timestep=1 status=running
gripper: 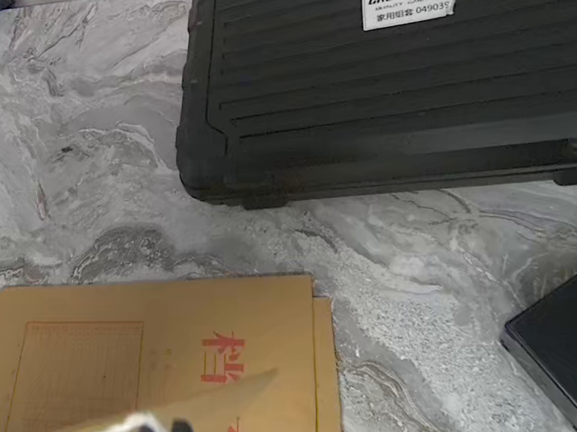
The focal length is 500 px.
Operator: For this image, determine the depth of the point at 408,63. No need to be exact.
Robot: 418 mm
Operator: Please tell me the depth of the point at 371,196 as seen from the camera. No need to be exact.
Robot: 466 mm
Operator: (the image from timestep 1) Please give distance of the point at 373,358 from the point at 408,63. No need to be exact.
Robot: 215 mm
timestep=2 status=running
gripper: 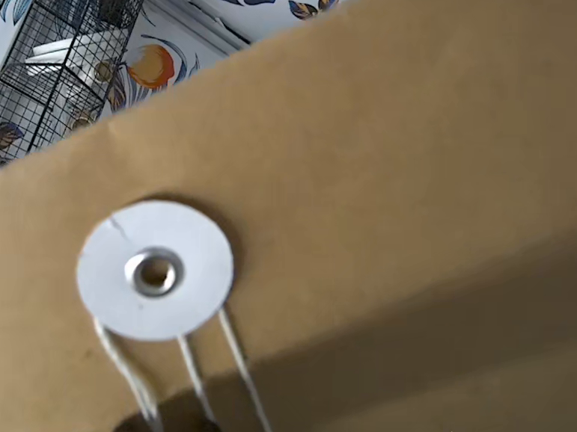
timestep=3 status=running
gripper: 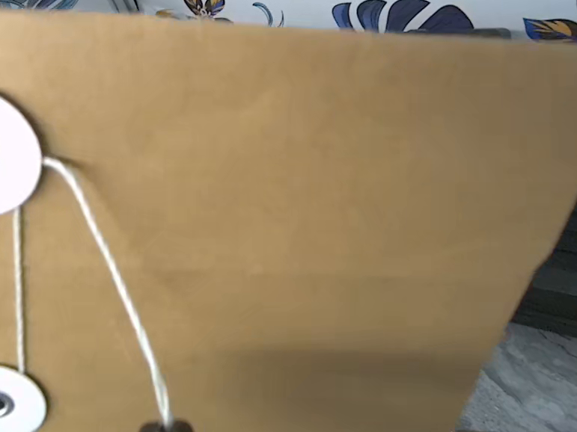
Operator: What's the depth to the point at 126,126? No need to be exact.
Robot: 84 mm
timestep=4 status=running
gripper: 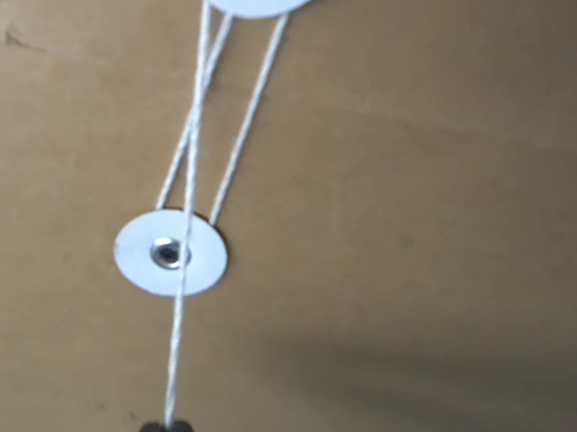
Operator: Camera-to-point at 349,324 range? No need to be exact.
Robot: 138 mm
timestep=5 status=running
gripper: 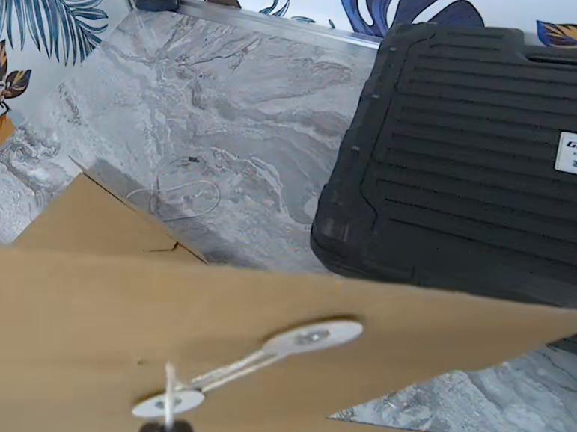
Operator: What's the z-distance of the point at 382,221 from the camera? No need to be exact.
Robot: 460 mm
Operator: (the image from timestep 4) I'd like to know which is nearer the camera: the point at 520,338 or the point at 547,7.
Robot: the point at 547,7
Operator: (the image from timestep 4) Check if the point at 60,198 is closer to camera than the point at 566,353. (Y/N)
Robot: Y
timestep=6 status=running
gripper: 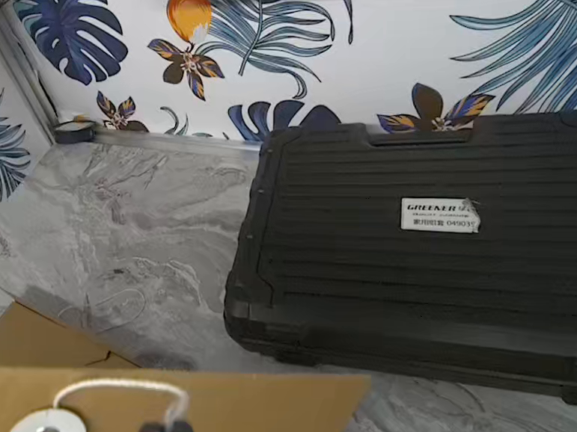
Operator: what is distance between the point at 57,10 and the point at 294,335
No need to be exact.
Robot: 605 mm
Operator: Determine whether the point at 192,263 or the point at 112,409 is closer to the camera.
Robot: the point at 112,409
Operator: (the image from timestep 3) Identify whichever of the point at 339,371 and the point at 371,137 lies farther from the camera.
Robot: the point at 339,371
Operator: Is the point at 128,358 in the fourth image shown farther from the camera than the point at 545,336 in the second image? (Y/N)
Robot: Y
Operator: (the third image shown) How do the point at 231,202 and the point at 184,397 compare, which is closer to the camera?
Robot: the point at 231,202
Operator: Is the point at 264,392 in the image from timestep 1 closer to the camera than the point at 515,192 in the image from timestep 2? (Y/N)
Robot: N
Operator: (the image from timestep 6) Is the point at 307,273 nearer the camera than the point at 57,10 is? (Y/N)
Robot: Y
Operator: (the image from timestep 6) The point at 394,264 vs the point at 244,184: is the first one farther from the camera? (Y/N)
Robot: N
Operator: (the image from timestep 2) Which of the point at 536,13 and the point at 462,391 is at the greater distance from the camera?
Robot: the point at 462,391
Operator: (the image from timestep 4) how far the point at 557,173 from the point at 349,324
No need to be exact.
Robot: 57 mm
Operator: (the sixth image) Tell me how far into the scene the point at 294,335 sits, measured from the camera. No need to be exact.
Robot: 503 mm
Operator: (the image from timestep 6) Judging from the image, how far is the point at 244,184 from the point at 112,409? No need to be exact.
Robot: 598 mm
